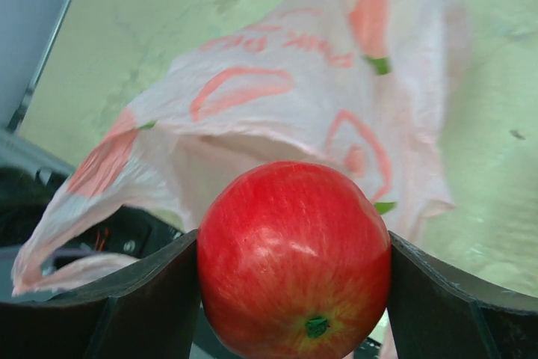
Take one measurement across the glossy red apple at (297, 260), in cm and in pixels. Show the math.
Physical size ≈ 6.7 cm
Edges: (198, 260), (390, 260)
Apparent size = 390 - 198 = 192 px
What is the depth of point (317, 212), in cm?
10.4
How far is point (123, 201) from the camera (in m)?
0.24
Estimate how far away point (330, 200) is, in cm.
10.8
